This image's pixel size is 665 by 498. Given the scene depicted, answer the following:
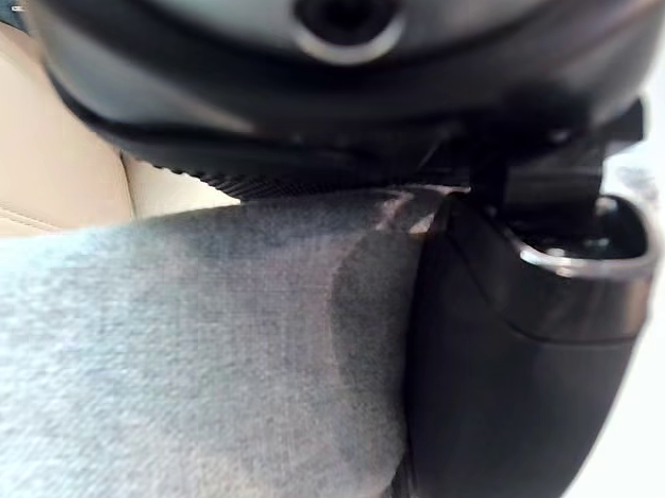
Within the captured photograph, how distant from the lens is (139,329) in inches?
2.38

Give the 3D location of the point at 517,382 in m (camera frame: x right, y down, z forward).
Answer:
(0.031, 0.022, 0.050)

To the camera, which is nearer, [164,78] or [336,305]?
[164,78]

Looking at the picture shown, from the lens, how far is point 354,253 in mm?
68

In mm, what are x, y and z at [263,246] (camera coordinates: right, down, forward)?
(-14, 0, 66)

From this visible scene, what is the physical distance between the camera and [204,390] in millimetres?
60

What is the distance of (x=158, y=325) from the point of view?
6.1cm

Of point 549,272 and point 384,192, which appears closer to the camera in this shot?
point 549,272

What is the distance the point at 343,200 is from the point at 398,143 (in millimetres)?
21

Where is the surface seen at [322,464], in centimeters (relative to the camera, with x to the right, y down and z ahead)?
(-0.2, 4.5, 6.4)

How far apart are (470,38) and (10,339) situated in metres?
0.086

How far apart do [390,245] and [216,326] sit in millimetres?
40

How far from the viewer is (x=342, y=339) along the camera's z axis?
0.220 feet

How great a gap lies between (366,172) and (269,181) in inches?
0.89

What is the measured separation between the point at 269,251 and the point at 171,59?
0.035 m

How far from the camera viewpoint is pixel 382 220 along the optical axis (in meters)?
0.070

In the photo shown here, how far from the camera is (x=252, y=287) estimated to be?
2.56 inches

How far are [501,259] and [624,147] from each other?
27 mm

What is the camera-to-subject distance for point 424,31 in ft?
0.127

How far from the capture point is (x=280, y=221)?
6.8 cm
